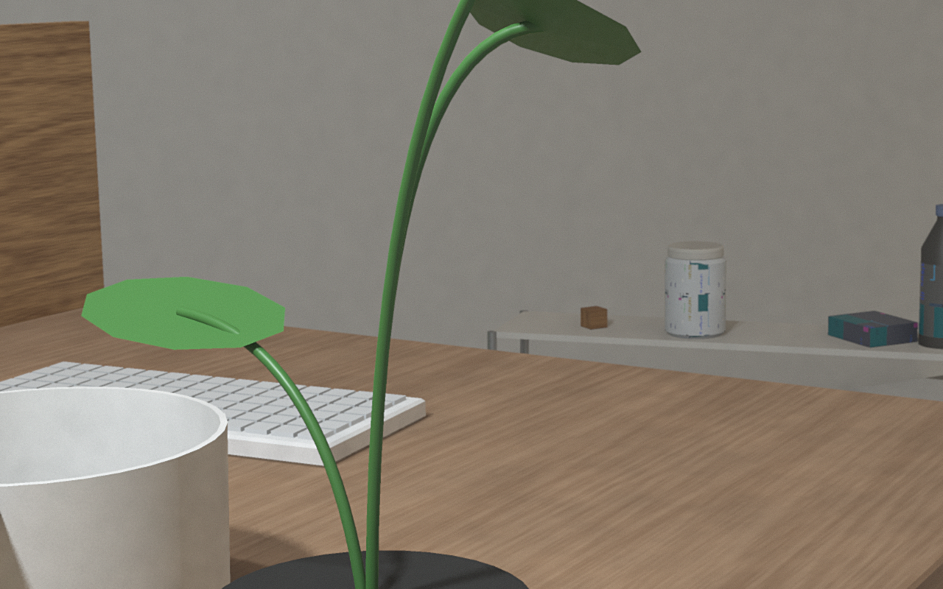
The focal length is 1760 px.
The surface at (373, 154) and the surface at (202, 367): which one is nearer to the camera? surface at (202, 367)
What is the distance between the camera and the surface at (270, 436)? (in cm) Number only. 107.9
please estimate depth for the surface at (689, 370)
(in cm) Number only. 474.0
